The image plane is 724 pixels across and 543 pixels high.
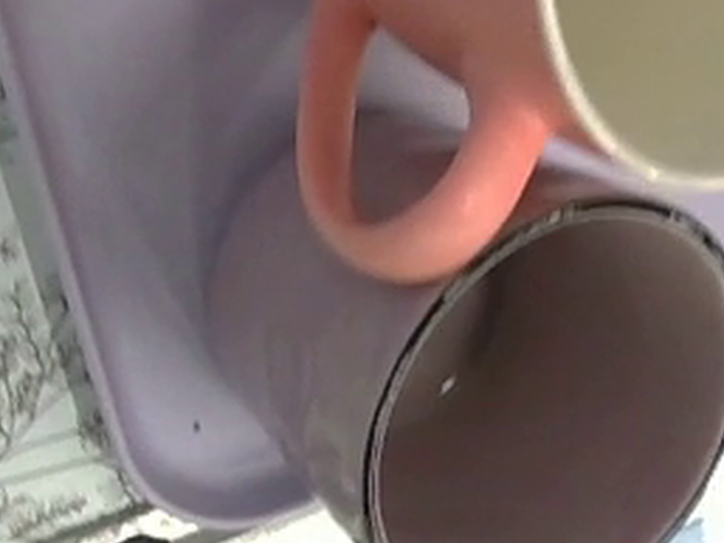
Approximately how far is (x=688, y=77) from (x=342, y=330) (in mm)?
75

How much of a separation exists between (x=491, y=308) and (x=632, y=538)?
73 mm

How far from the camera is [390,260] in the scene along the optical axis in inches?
6.88

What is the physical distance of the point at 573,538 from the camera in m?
0.227

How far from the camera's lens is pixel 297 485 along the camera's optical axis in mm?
277

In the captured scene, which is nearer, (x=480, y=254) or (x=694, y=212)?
(x=480, y=254)

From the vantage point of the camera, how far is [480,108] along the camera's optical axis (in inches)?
6.75

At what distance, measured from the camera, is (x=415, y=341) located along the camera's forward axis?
0.177 m

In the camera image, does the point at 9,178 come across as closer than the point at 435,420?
Yes

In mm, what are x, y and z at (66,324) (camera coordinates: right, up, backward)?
(-62, -12, -246)

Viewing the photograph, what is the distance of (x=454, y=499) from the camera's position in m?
0.239

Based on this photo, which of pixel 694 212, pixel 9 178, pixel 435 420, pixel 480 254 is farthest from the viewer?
pixel 694 212

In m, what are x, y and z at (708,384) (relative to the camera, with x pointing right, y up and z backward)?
(0.071, -0.023, -0.218)

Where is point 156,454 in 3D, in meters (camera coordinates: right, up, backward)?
(-0.047, -0.043, -0.261)

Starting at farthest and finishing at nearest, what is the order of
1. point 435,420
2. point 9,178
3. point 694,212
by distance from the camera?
point 694,212 → point 435,420 → point 9,178

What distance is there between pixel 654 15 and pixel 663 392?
7.7 cm

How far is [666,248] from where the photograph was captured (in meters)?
0.204

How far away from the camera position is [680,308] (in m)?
0.217

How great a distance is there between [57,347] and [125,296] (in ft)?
0.059

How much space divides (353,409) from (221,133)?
0.084 metres

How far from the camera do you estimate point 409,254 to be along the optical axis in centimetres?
17.3

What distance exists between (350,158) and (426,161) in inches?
0.64

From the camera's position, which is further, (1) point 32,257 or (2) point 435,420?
(2) point 435,420
